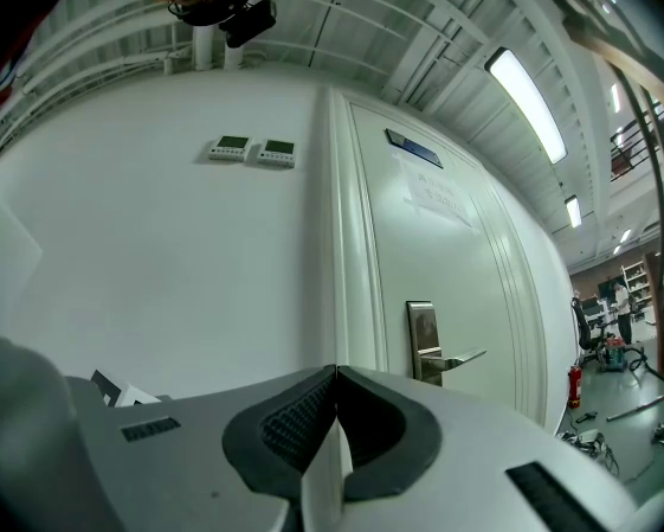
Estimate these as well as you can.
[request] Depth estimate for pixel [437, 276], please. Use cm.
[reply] 41.5cm
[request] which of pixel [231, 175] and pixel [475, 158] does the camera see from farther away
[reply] pixel [475, 158]
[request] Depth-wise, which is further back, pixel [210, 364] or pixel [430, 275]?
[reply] pixel [430, 275]
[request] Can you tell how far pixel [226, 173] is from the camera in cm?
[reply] 32.6cm
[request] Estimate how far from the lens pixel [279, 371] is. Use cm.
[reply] 23.4cm
